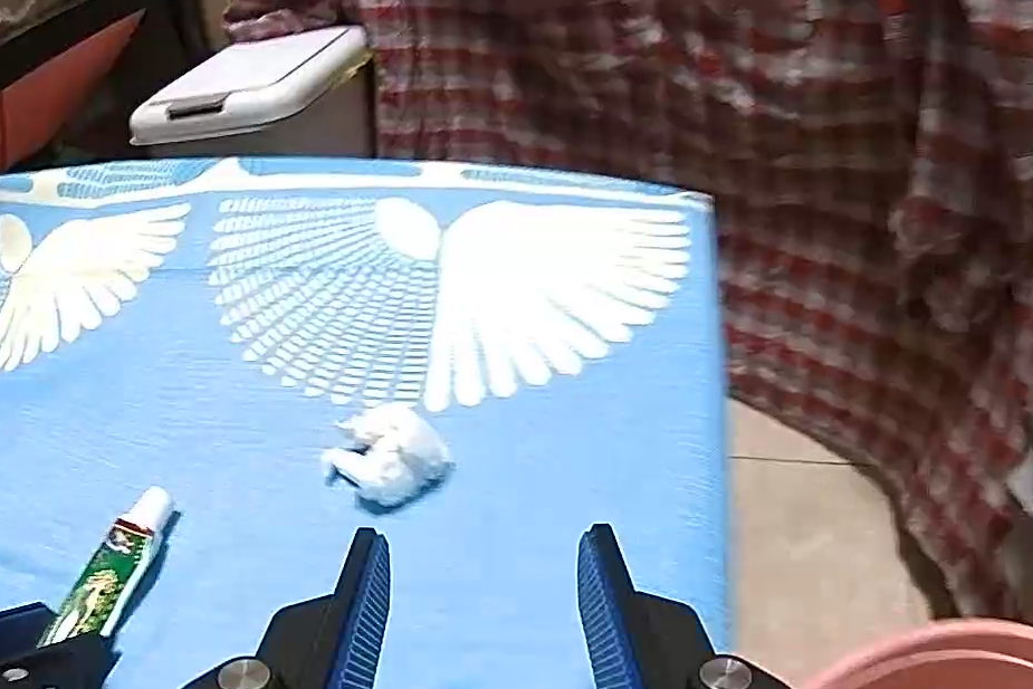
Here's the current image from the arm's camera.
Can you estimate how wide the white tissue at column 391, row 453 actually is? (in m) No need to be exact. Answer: 0.03 m.
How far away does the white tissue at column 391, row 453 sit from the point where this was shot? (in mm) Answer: 234 mm.
